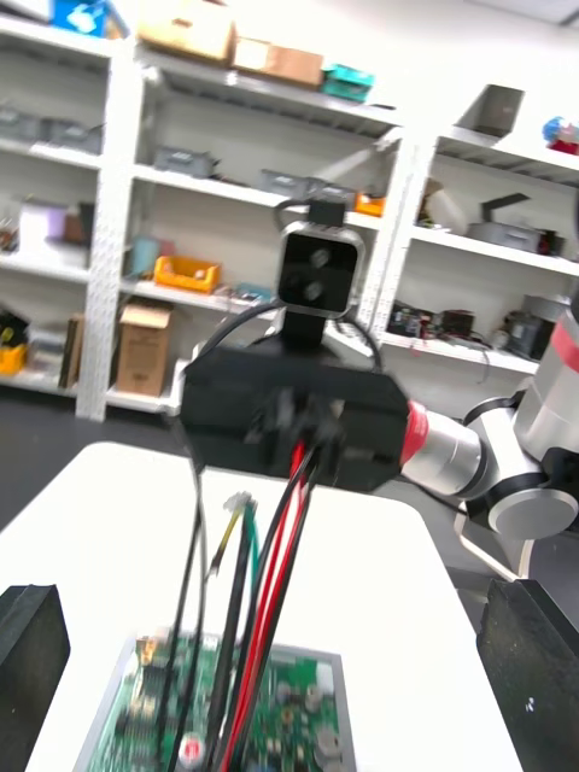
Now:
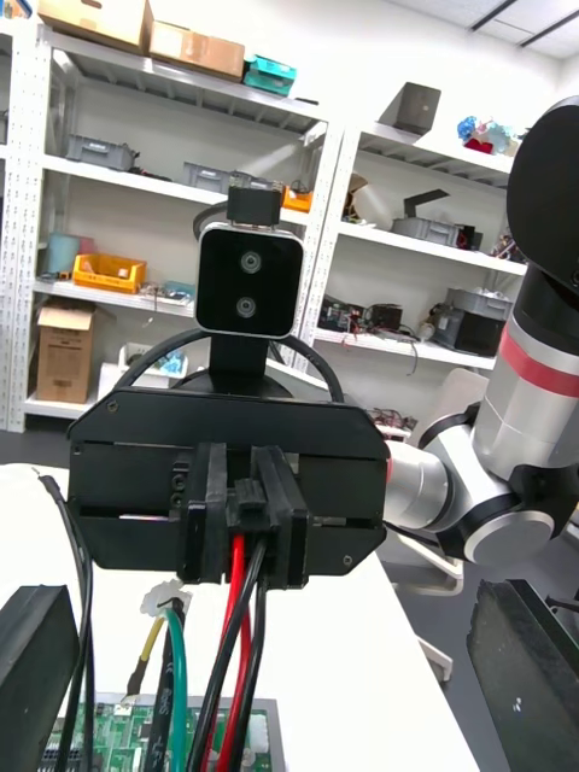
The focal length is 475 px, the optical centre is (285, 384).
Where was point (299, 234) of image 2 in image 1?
[369, 238]
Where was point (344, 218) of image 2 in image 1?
[417, 223]
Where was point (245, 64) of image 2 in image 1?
[323, 73]
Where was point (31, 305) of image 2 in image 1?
[116, 303]
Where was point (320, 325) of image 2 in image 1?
[388, 329]
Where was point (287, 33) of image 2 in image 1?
[367, 40]
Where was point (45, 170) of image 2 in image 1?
[134, 178]
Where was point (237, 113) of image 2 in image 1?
[313, 121]
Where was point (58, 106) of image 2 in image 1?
[147, 119]
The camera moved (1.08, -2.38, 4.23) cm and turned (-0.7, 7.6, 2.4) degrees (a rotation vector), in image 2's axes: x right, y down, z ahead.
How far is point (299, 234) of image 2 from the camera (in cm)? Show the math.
In image 1: (369, 238)
Lens distortion: small
Without the rotation = (369, 238) rotated by (0.7, -7.6, -2.4) degrees = (299, 232)
Parallax in y = 232 − 234 = -2 px, too small to triangulate
Depth ≈ 258.3 cm
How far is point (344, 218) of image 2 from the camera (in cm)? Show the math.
In image 1: (417, 223)
Lens distortion: small
Without the rotation = (417, 223) rotated by (0.7, -7.6, -2.4) degrees = (345, 217)
Parallax in x = 345 − 344 = 1 px, too small to triangulate
Depth ≈ 267.5 cm
